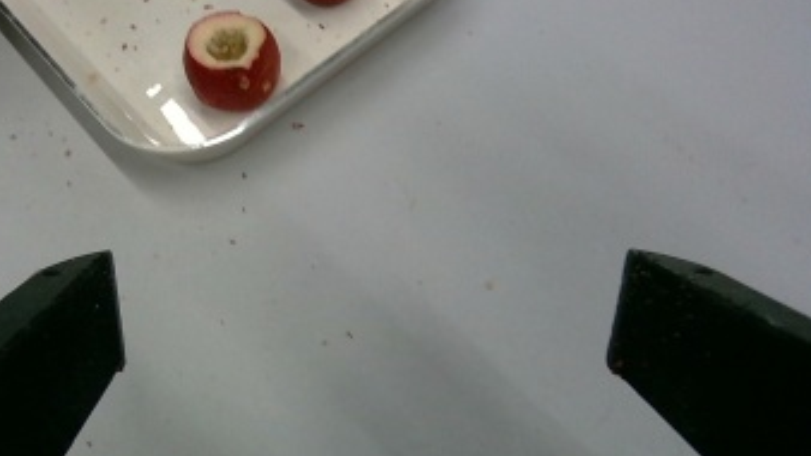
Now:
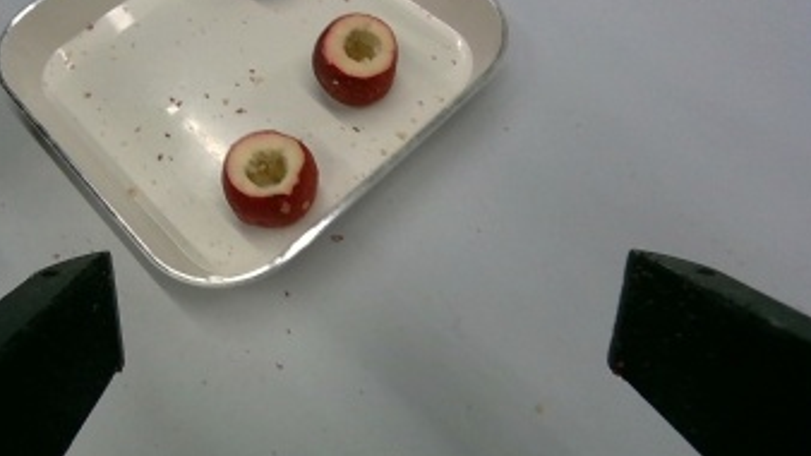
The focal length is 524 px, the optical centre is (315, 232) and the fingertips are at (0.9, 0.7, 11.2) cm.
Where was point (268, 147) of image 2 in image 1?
[230, 26]
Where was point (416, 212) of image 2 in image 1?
[376, 103]
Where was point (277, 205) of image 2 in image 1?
[236, 79]
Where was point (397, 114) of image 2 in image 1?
[362, 13]
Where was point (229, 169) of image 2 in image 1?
[190, 43]
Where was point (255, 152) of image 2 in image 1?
[217, 30]
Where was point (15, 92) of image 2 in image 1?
out of view
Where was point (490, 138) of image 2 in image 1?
[454, 41]
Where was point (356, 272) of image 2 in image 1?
[314, 156]
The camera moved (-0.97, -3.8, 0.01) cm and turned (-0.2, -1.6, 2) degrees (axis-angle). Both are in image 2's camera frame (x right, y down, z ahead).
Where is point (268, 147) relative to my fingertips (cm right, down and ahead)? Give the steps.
In image 1: (230, 26)
Lens distortion: small
Without the rotation = (230, 26) rotated by (0.2, 1.6, -2) degrees = (238, 28)
Parallax in y = 28 − 147 = -119 px
Pixels from centre = 28 − 232 = -204 px
Depth = (focal length × move down − pixels from centre × move ahead) / parallax = (524 × (-3.8) − (-204) × 0.01) / (-119) = (-1991.2 − (-2.04)) / (-119) = -1989.16 / (-119) = 16.7 cm
Right of the camera = (x − centre x) × depth / focal length = (268 − 315) × 16.7 / 524 = -1.5 cm
Down from the camera = (y − centre y) × depth / focal length = (147 − 232) × 16.7 / 524 = -2.7 cm
Offset = (right, down, depth) − fingertips = (-1.5, -2.7, 16.7) − (0.9, 0.7, 11.2) = (-2.4, -3.4, 5.5) cm
Between the fingers? no
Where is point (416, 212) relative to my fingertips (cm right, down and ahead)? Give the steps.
In image 1: (376, 103)
Lens distortion: small
Without the rotation = (376, 103) rotated by (0.2, 1.6, -2) degrees = (386, 98)
Parallax in y = 98 − 212 = -114 px
Pixels from centre = 98 − 232 = -134 px
Depth = (focal length × move down − pixels from centre × move ahead) / parallax = (524 × (-3.8) − (-134) × 0.01) / (-114) = (-1991.2 − (-1.34)) / (-114) = -1989.86 / (-114) = 17.5 cm
Right of the camera = (x − centre x) × depth / focal length = (416 − 315) × 17.5 / 524 = 3.4 cm
Down from the camera = (y − centre y) × depth / focal length = (212 − 232) × 17.5 / 524 = -0.7 cm
Offset = (right, down, depth) − fingertips = (3.4, -0.7, 17.5) − (0.9, 0.7, 11.2) = (2.5, -1.4, 6.3) cm
Between the fingers? no
